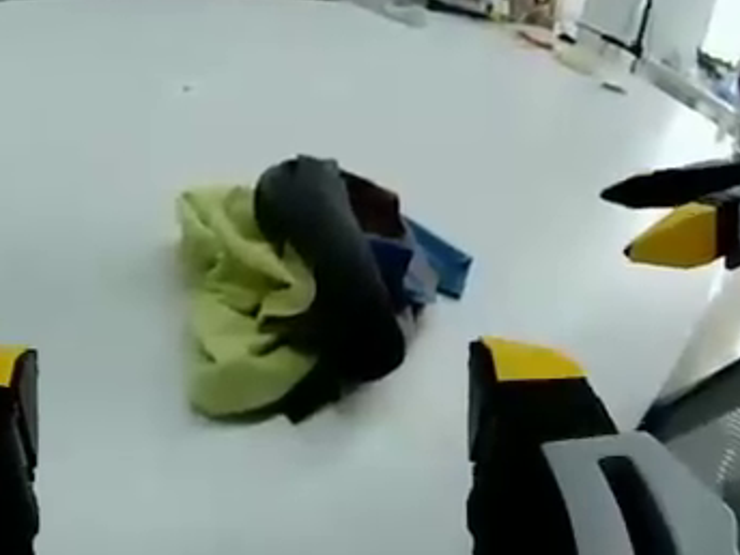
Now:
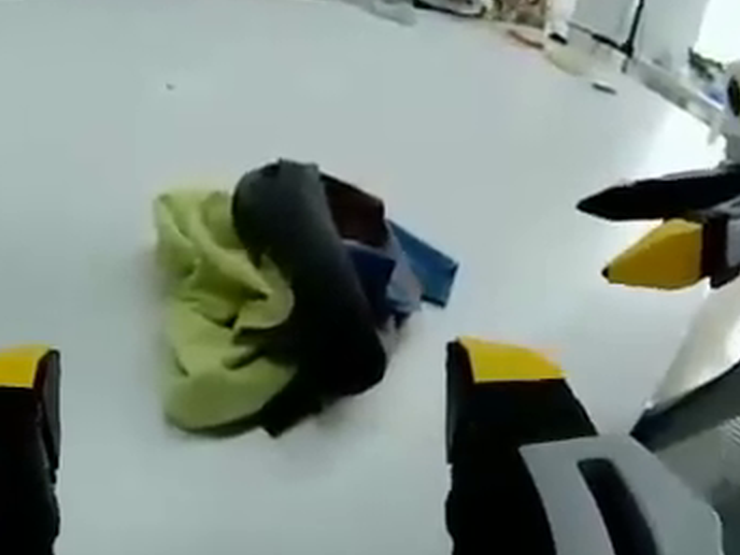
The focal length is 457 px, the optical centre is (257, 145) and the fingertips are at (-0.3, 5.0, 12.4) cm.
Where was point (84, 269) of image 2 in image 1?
[95, 269]
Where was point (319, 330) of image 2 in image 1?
[340, 319]
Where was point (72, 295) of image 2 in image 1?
[86, 293]
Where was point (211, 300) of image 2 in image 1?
[236, 290]
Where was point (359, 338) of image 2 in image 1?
[379, 325]
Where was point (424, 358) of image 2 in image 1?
[441, 348]
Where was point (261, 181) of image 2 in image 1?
[281, 176]
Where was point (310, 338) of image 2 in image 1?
[332, 328]
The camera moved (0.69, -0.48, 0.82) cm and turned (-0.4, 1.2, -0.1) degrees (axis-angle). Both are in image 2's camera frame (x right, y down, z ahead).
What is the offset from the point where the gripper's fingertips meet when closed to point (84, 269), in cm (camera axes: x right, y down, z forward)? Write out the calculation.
Same point in image 1: (95, 269)
Lens distortion: too large to triangulate
Estimated depth ≈ 29.5 cm
Right of the camera ≈ -12.1 cm
Down from the camera ≈ 8.7 cm
Offset = (right, down, depth) − fingertips = (-12.1, 8.7, 29.5) − (-0.3, 5.0, 12.4) = (-11.8, 3.7, 17.1) cm
Would the fingertips close on that exact spot? no
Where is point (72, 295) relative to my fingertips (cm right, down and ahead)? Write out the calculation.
Same point in image 1: (86, 293)
Lens distortion: too large to triangulate
Estimated depth ≈ 27.3 cm
Right of the camera ≈ -12.3 cm
Down from the camera ≈ 9.9 cm
Offset = (right, down, depth) − fingertips = (-12.3, 9.9, 27.3) − (-0.3, 5.0, 12.4) = (-12.0, 4.9, 14.9) cm
Would the fingertips close on that exact spot? no
